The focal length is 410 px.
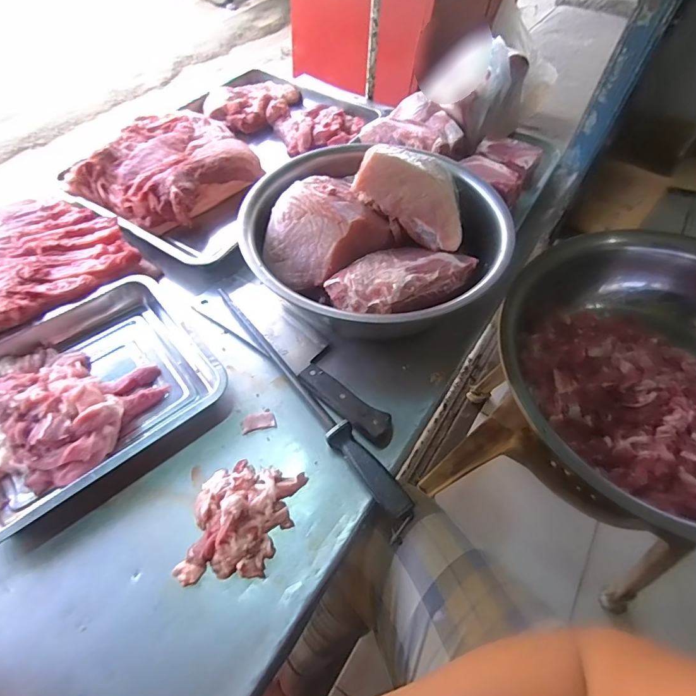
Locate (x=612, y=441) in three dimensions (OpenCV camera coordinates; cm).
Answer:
(47.0, 16.6, 72.4)

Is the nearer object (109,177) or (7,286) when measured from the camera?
(7,286)

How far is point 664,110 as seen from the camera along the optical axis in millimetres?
1484

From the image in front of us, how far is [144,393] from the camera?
20.72 inches

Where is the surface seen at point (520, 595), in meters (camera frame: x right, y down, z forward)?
(0.194, 0.277, 0.461)

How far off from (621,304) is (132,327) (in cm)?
95.5

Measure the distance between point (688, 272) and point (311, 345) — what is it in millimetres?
782

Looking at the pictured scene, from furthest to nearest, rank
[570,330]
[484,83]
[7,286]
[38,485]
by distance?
1. [570,330]
2. [484,83]
3. [7,286]
4. [38,485]

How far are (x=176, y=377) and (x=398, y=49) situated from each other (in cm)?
153.5

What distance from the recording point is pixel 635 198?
158.3 centimetres

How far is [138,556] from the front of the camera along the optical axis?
17.14 inches

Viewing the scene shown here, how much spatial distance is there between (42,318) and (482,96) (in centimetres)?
84.0

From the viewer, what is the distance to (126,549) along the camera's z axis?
0.44 metres

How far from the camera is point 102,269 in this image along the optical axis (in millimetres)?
587

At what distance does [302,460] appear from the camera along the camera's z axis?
0.50 m

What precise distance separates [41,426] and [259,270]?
30.4 cm

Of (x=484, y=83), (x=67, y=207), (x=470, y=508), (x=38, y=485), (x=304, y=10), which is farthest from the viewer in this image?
(x=304, y=10)

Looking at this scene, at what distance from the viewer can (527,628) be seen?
1.403ft

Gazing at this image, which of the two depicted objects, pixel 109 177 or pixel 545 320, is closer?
pixel 109 177

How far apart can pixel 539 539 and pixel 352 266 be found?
94.0 centimetres

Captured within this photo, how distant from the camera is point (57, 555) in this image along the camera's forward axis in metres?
0.43

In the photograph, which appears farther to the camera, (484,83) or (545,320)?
(545,320)

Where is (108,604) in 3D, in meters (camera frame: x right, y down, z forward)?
(-0.236, 0.253, 0.410)
